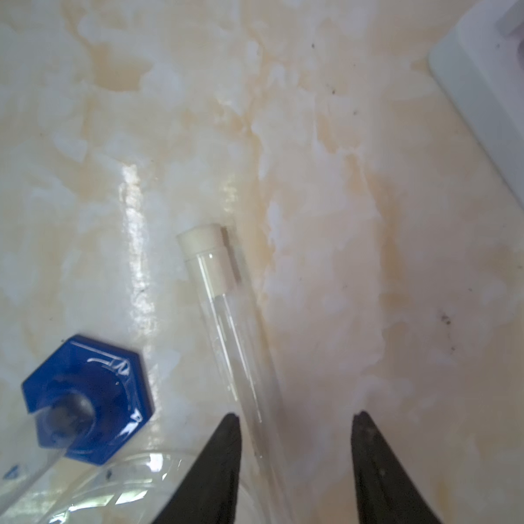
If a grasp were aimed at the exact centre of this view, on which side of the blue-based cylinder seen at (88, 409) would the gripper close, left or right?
Right.
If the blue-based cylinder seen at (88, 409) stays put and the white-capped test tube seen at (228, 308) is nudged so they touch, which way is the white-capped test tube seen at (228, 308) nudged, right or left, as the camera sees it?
Left.
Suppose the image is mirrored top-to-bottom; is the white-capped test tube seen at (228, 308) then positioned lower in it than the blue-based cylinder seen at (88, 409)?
Yes.
